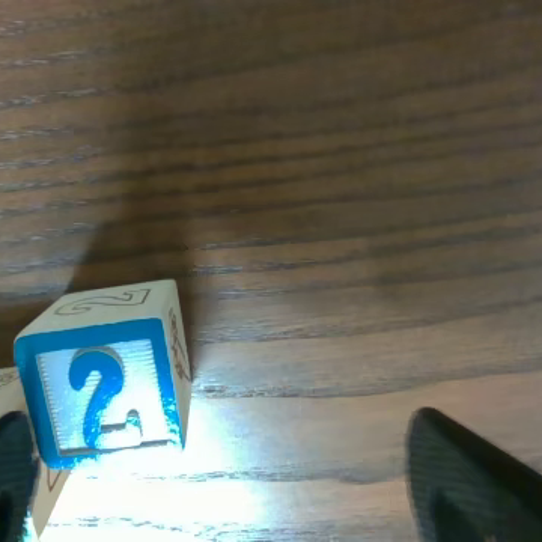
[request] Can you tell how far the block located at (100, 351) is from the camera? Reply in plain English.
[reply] Looks like 92 millimetres.
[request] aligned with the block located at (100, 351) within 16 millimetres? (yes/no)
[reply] no
